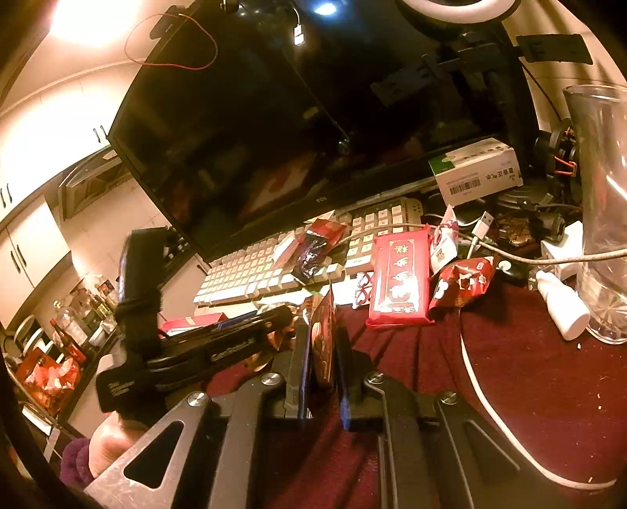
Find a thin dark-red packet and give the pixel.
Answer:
(323, 337)

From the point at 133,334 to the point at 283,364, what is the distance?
9.0cm

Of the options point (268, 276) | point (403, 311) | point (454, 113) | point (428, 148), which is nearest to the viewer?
point (403, 311)

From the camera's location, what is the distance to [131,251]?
0.366 feet

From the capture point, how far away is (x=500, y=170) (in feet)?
0.600

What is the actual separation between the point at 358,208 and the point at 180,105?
348mm

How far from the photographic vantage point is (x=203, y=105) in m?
0.284

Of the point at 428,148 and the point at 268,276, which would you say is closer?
the point at 428,148

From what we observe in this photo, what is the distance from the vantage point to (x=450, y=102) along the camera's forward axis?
209 millimetres

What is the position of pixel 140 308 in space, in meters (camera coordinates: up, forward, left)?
(-0.023, 0.110, 0.103)

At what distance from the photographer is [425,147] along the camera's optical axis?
0.267 m

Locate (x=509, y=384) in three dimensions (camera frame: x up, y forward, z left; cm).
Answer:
(-7.2, 10.3, -11.8)

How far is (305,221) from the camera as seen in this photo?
40.6 centimetres

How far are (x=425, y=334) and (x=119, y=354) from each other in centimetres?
21.0

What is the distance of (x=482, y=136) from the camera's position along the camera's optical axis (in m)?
0.224

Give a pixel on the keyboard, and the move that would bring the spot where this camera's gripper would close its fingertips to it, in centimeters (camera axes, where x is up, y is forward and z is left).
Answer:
[251, 270], offset (3.4, 26.2, 11.4)

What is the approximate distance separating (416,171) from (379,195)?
0.065 meters

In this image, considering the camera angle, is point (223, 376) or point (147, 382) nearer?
point (147, 382)

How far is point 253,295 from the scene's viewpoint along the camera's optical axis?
35.1cm
